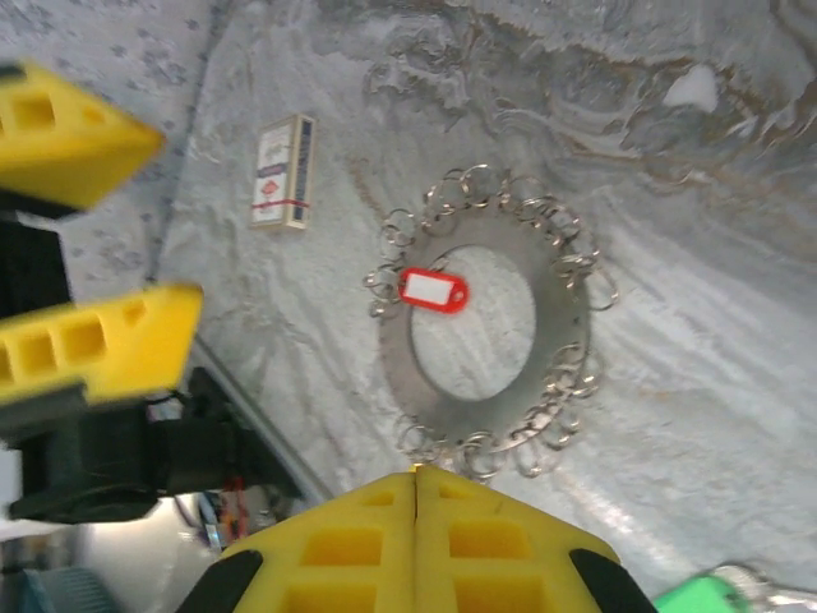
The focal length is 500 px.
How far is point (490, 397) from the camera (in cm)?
26.1
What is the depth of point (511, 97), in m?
0.268
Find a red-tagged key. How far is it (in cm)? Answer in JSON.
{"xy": [441, 293], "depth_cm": 28.6}
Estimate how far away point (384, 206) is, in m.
0.332
